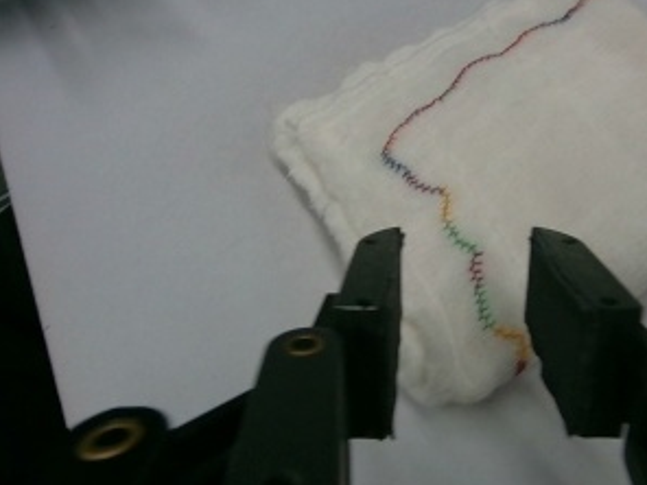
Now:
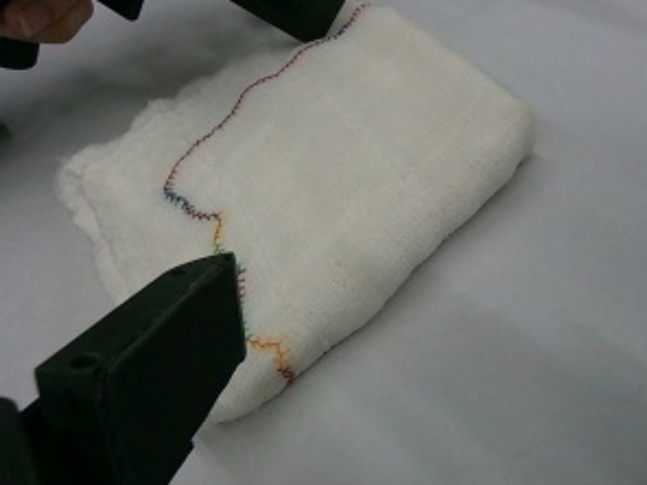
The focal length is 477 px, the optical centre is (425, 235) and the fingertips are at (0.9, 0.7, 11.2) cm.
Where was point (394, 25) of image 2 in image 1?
[631, 19]
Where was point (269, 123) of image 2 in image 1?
[497, 104]
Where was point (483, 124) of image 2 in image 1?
out of view
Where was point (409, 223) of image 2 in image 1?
out of view
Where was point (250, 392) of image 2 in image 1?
[492, 379]
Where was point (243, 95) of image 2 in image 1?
[464, 70]
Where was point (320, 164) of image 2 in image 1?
[556, 157]
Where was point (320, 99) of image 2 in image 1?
[551, 88]
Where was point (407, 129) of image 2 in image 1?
out of view
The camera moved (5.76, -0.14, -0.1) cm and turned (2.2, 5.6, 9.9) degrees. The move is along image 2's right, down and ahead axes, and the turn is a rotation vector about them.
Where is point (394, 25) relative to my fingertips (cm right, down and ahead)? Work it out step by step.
In image 1: (631, 19)
Lens distortion: small
With the camera's turn undone = (631, 19) rotated by (-2.2, -5.6, -9.9) degrees = (539, 21)
Disparity in x = 539 - 394 = 145 px
Pixels from centre = 539 - 425 = 114 px
Depth = (focal length * move right - pixels from centre * move ahead) / disparity = (477 * 5.76 - 114 * (-0.1)) / 145 = (2747.52 - (-11.4)) / 145 = 2758.92 / 145 = 19.0 cm
Right of the camera = (x - centre x) * depth / focal length = (394 - 425) * 19.0 / 477 = -1.2 cm
Down from the camera = (y - centre y) * depth / focal length = (25 - 235) * 19.0 / 477 = -8.4 cm
From the fingertips = (right, down, depth) - fingertips = (-1.2, -8.4, 19.0) - (0.9, 0.7, 11.2) = (-2.1, -9.1, 7.8) cm
Between the fingers? no
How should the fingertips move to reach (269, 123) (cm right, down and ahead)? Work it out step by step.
In image 1: (497, 104)
Lens distortion: small
With the camera's turn undone = (497, 104) rotated by (-2.2, -5.6, -9.9) degrees = (428, 118)
Disparity in x = 428 - 269 = 159 px
Pixels from centre = 428 - 425 = 3 px
Depth = (focal length * move right - pixels from centre * move ahead) / disparity = (477 * 5.76 - 3 * (-0.1)) / 159 = (2747.52 - (-0.3)) / 159 = 2747.82 / 159 = 17.3 cm
Right of the camera = (x - centre x) * depth / focal length = (269 - 425) * 17.3 / 477 = -5.7 cm
Down from the camera = (y - centre y) * depth / focal length = (123 - 235) * 17.3 / 477 = -4.1 cm
From the fingertips = (right, down, depth) - fingertips = (-5.7, -4.1, 17.3) - (0.9, 0.7, 11.2) = (-6.6, -4.8, 6.1) cm
Between the fingers? no
